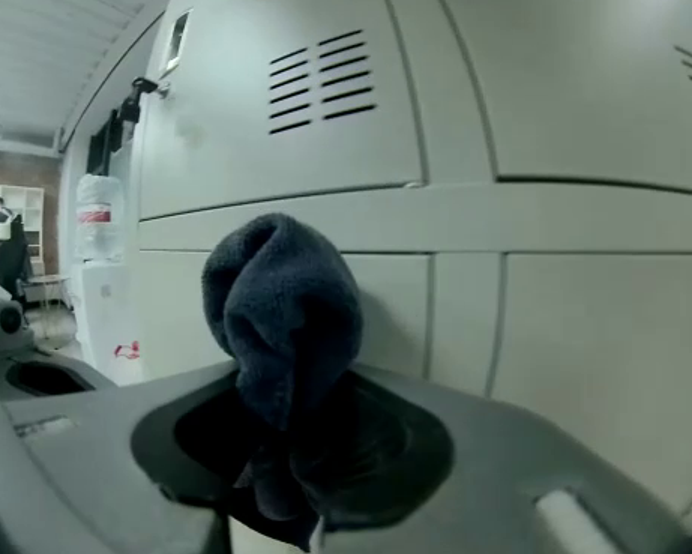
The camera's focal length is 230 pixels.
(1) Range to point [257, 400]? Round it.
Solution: 0.08m
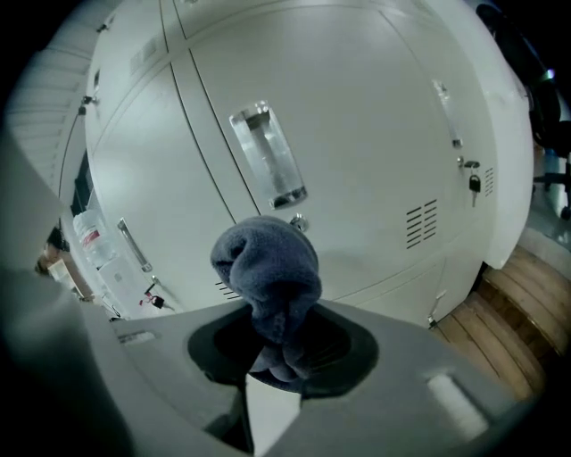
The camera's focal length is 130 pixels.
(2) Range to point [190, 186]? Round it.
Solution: 0.14m
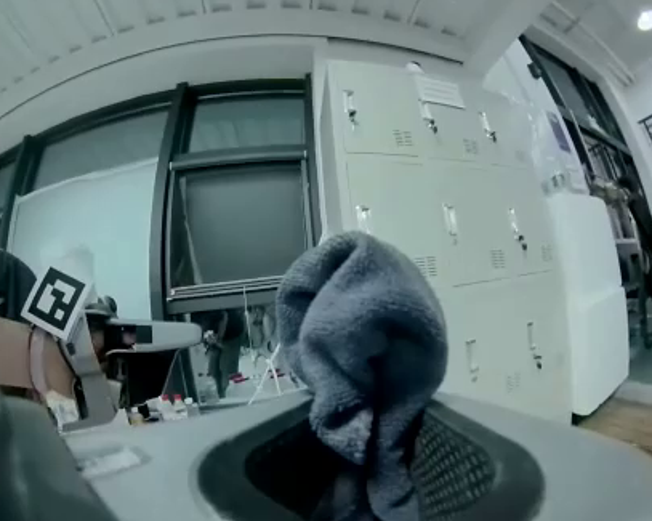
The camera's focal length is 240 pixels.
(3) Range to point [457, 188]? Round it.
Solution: 0.74m
